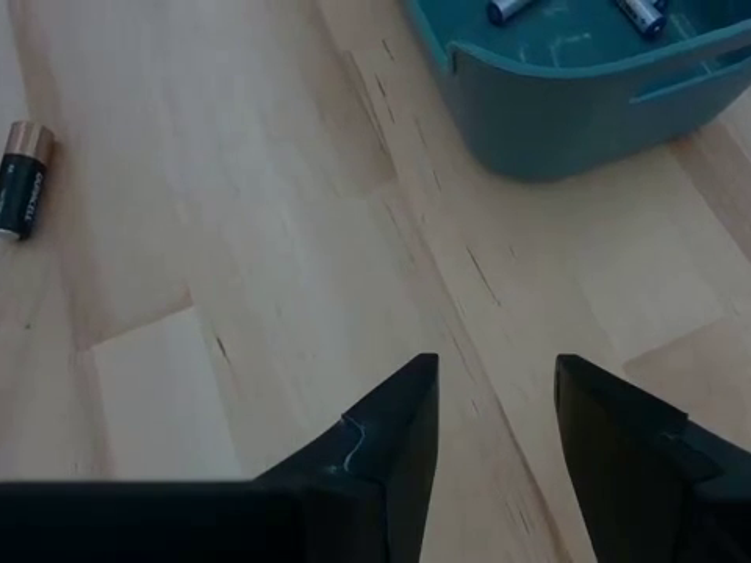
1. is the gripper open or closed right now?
it's open
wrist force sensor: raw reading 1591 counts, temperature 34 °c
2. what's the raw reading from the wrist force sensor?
1591 counts
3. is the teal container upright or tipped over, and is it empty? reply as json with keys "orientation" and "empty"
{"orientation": "upright", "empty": false}
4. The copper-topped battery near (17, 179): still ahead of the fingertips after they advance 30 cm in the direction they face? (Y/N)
N
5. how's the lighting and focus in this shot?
the light is a bit dim and the picture is slightly soft, but things are still easy to make out.
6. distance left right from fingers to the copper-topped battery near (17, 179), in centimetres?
Maybe 18.1 cm left.
